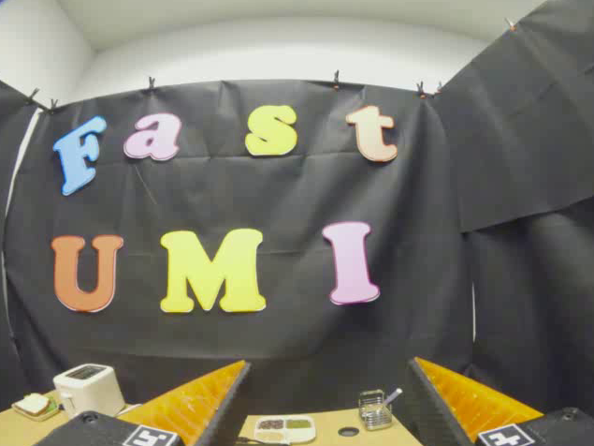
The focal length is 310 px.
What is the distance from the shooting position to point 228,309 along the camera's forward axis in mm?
929

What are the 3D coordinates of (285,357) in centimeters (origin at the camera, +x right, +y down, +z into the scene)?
(-4.4, 48.0, 87.3)

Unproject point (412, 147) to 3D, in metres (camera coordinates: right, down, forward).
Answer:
(0.444, -0.346, 1.098)

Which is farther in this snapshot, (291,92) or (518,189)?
(291,92)

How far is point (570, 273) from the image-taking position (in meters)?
0.52

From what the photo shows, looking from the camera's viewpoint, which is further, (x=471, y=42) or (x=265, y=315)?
(x=471, y=42)

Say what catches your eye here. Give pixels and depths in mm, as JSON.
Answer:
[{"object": "divided dish", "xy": [283, 429], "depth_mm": 609}]

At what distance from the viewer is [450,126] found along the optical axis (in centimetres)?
106.7

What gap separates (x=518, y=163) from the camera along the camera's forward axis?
2.359ft

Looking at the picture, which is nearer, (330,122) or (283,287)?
(283,287)

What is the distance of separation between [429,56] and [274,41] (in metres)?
0.90

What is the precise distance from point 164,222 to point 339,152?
703 millimetres

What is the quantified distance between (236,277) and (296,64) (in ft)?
3.87

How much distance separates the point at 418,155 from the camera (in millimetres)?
1101

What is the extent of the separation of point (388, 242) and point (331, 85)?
0.85 meters

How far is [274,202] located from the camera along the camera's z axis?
1.06m

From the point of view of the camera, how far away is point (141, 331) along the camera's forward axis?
2.842 feet

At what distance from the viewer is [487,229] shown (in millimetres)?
854
